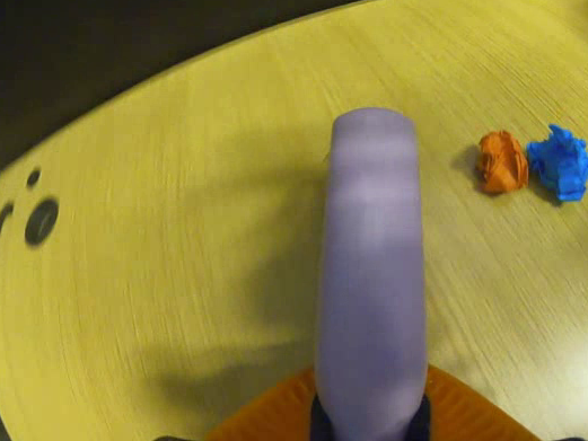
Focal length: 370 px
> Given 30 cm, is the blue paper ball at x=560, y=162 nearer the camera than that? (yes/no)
Yes.
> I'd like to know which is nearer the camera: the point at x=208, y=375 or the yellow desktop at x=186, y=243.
The point at x=208, y=375.
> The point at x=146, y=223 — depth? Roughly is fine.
About 24 cm.
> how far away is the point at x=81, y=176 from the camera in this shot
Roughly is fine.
About 29 cm.
